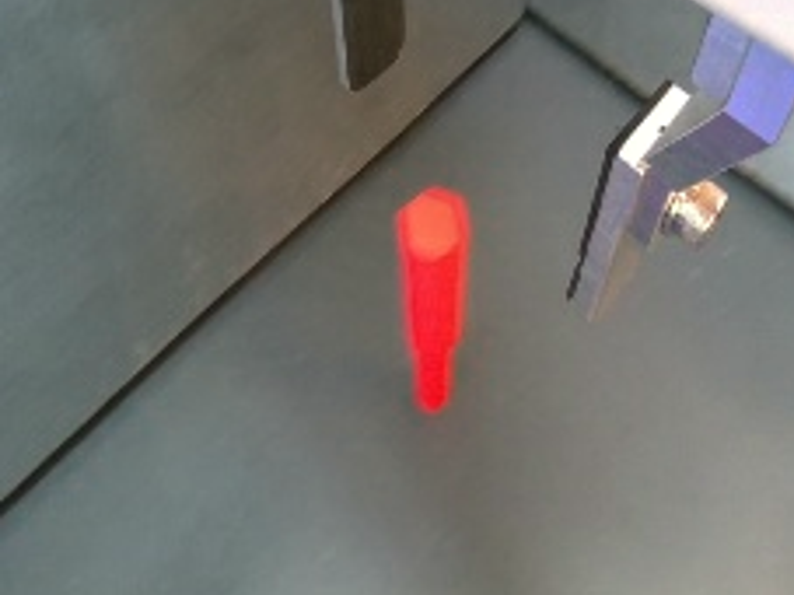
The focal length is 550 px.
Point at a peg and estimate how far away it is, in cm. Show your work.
Position in the image: (428, 292)
Edge pixels: (403, 299), (463, 299)
Size in the image = 463 - 403 = 60 px
True size ≈ 2.2 cm
Depth = focal length * true size / size in the image = 550 * 2.2 / 60 = 20.2 cm
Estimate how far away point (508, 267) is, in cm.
29.9
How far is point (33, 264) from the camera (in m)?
0.238
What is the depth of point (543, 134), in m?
0.344
